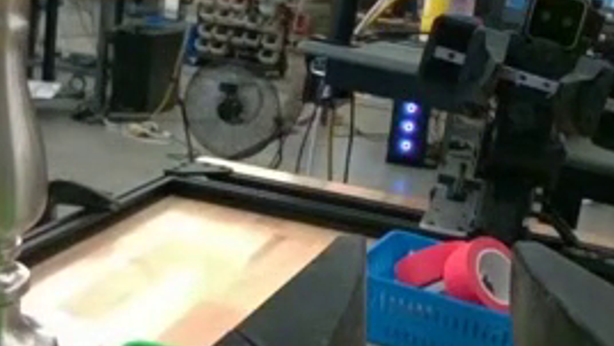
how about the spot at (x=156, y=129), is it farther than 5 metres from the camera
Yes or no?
No.

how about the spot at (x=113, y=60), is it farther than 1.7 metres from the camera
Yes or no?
Yes.

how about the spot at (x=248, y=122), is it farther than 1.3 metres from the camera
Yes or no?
Yes.

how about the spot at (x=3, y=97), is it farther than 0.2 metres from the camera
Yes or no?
Yes.

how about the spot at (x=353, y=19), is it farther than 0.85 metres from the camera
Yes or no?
Yes.

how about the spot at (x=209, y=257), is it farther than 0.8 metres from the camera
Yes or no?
No.

